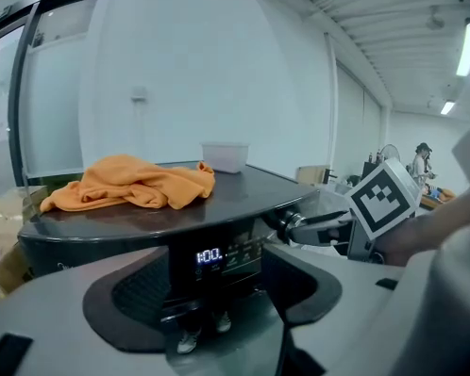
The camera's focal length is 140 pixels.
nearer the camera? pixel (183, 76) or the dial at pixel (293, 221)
The dial at pixel (293, 221)

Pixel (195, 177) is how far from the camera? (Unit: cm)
Around 24.8 cm

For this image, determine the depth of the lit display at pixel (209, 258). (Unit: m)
Around 0.195 m

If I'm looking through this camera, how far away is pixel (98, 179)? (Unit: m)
Around 0.192 m

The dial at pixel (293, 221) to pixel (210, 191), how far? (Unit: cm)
Around 16.7 cm

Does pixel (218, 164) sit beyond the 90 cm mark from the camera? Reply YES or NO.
NO

